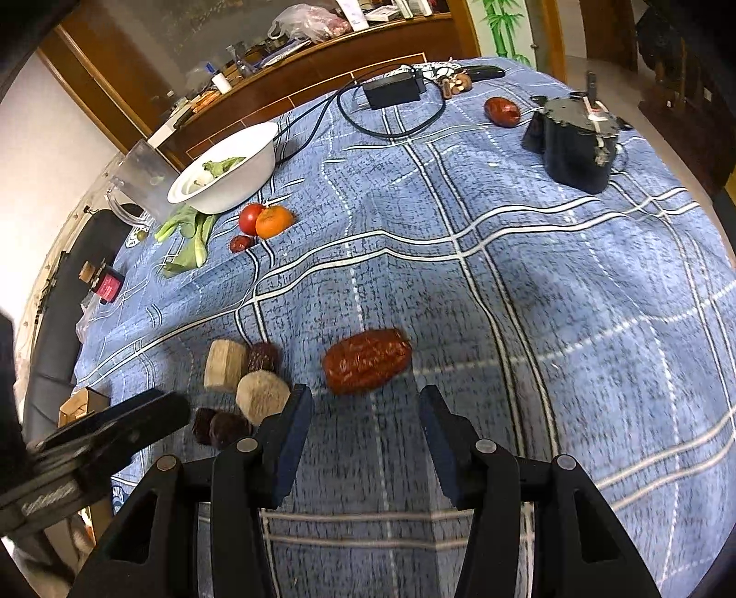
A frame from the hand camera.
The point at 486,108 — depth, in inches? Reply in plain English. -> In this image, the depth of the point at 486,108 is roughly 7.9 inches.
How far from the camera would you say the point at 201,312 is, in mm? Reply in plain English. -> The point at 201,312 lies at roughly 218 millimetres from the camera.
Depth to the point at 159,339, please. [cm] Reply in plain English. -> Measured from the camera, the point at 159,339 is 20.5 centimetres away.
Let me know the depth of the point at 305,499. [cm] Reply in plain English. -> The point at 305,499 sits 12.4 centimetres from the camera.
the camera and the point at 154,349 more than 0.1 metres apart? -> yep
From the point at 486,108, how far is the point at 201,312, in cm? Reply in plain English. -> The Euclidean distance from the point at 486,108 to the point at 201,312 measures 32.8 centimetres.
